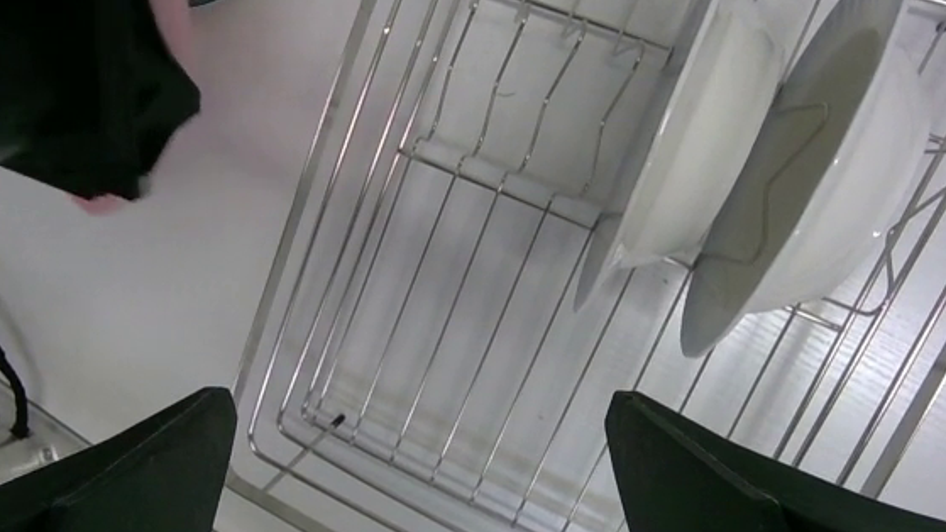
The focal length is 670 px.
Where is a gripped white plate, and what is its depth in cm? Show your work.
Pixel: (818, 195)
Endpoints: (760, 134), (901, 205)
Span in pixels = sqrt((901 - 760)^2 + (205 - 134)^2) = 158 px
True span: about 5.6 cm
Depth = focal length * true span / span in pixels = 670 * 5.6 / 158 = 23.7 cm
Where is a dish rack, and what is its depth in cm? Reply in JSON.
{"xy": [423, 392], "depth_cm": 45.4}
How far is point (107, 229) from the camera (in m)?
0.510
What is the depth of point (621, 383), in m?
0.418
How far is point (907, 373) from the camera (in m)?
0.374
